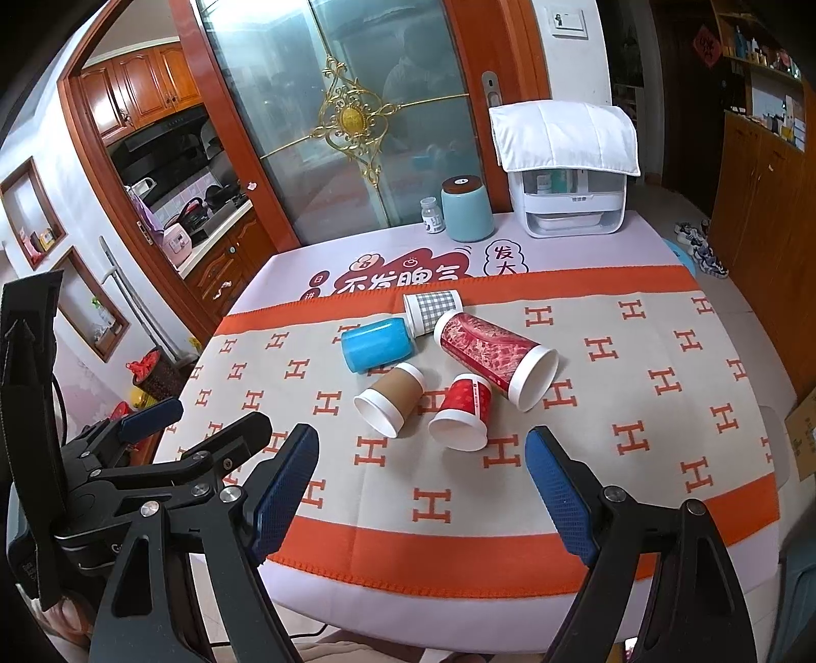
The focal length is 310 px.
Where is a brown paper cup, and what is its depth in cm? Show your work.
Location: (390, 401)
Endpoints: (378, 379), (409, 416)
Span in the image = sqrt((409 - 378)**2 + (416 - 379)**2) = 48 px
Physical span ~ 6.4 cm
Depth = focal length * physical span / span in the image = 310 * 6.4 / 48 = 41.3 cm
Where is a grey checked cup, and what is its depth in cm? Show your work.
Location: (434, 307)
Endpoints: (409, 317), (461, 302)
Span in the image = sqrt((461 - 409)**2 + (317 - 302)**2) = 54 px
Physical span ~ 8.9 cm
Depth = focal length * physical span / span in the image = 310 * 8.9 / 54 = 51.1 cm
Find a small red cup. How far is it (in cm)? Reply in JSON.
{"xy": [462, 416], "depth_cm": 34.9}
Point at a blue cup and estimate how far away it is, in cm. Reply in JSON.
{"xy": [376, 343], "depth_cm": 48.3}
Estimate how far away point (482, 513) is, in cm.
33.2
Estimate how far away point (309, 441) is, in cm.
11.3
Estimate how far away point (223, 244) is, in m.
1.540
